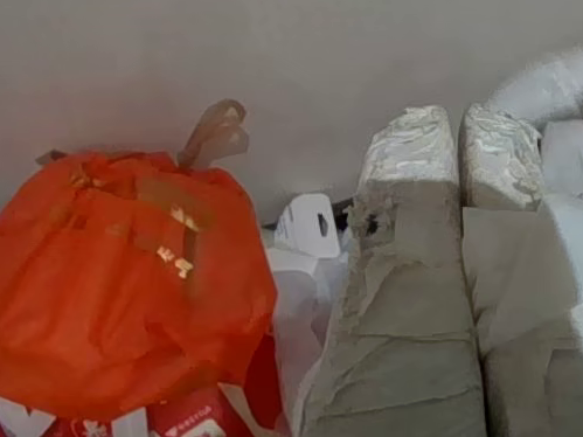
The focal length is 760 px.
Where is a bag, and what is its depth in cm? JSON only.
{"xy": [97, 303], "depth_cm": 49.8}
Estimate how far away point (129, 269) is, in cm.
51.7
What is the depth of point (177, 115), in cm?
63.1
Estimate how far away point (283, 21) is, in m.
0.588
